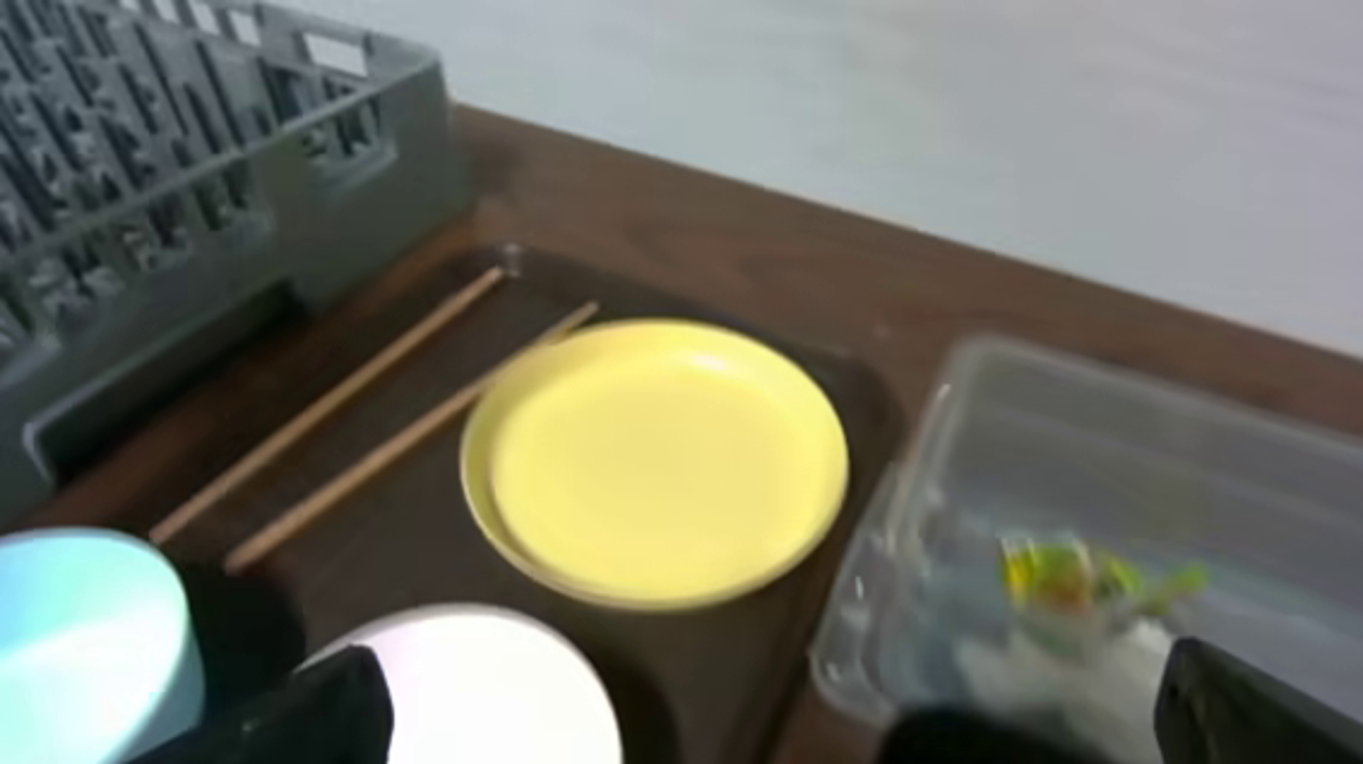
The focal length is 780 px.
Side to side, the width of the yellow plate is about 184 millimeters.
The distance from the camera to the yellow plate is 397 millimeters.
